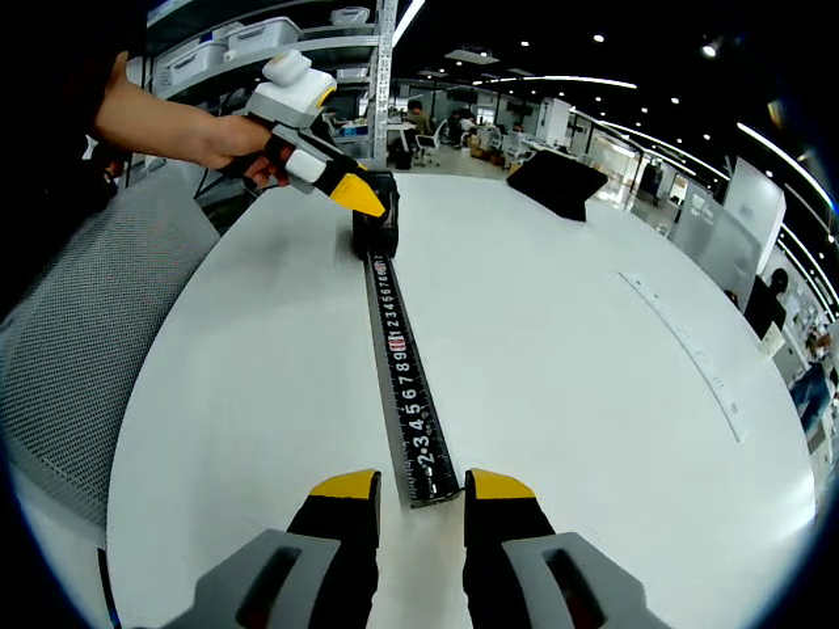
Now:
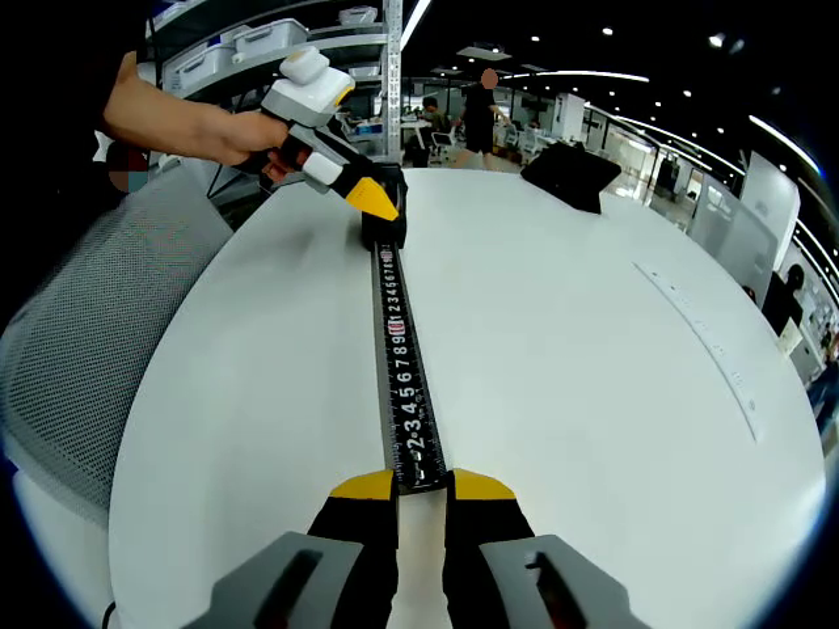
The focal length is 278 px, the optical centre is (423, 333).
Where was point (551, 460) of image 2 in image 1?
[545, 465]
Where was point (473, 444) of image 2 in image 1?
[473, 452]
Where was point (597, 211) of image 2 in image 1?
[582, 219]
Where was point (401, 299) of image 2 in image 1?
[399, 314]
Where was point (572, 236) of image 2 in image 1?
[558, 245]
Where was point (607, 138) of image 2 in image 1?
[591, 142]
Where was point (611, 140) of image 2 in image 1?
[595, 145]
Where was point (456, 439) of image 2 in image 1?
[457, 448]
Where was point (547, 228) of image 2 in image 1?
[534, 237]
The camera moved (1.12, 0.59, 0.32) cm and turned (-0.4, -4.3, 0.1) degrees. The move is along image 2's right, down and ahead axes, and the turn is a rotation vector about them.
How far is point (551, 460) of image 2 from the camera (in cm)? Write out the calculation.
Same point in image 1: (545, 465)
Lens distortion: too large to triangulate
Depth by eye ≈ 12.3 cm
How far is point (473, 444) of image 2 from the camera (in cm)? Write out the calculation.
Same point in image 1: (473, 452)
Lens distortion: too large to triangulate
Depth by eye ≈ 13.0 cm
